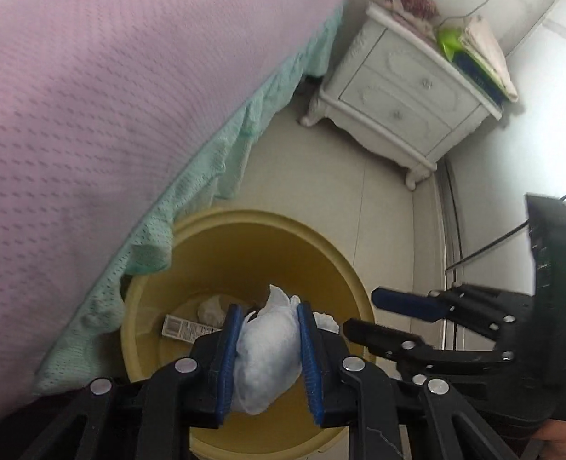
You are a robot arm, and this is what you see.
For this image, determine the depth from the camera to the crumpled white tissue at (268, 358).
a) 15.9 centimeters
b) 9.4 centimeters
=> b
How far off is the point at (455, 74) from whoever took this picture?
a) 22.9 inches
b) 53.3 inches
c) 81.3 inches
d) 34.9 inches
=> a
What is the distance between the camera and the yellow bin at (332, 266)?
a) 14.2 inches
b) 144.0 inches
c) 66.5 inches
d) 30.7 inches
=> a
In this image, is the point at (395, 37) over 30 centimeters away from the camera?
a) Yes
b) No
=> a
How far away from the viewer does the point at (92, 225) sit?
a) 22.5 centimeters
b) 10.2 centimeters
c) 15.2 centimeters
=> b
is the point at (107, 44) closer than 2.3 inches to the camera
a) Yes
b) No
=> b
